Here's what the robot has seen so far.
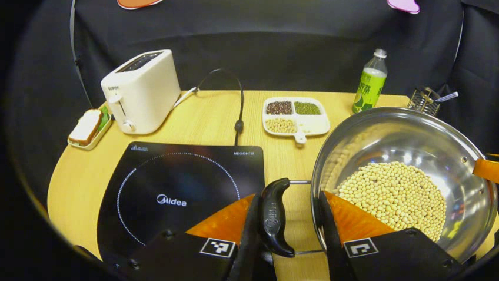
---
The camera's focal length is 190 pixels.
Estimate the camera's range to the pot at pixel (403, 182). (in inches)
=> 7.3 inches.
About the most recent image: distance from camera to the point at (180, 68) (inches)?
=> 24.1 inches from the camera.
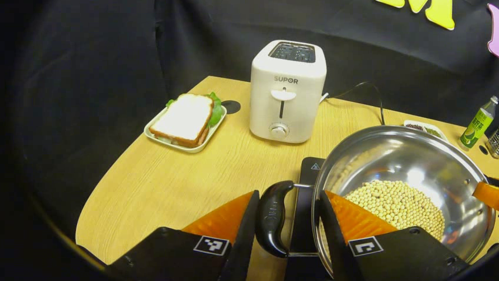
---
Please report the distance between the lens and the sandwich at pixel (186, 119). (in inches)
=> It's about 12.4 inches away.
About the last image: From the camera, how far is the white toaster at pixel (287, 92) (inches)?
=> The white toaster at pixel (287, 92) sits about 10.2 inches away.
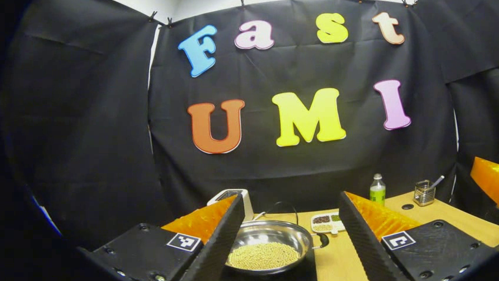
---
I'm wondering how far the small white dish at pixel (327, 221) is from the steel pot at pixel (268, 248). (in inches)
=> It's about 11.6 inches.
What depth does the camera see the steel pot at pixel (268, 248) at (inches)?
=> Approximately 18.2 inches.
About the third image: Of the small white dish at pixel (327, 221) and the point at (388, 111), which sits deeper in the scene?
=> Looks like the point at (388, 111).
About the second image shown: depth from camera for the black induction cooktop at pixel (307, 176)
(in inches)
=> Somewhere near 9.4 inches.
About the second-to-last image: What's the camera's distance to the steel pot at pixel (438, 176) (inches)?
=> Depth: 6.4 inches.
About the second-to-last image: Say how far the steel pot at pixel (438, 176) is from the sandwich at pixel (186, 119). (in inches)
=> Just about 16.4 inches.
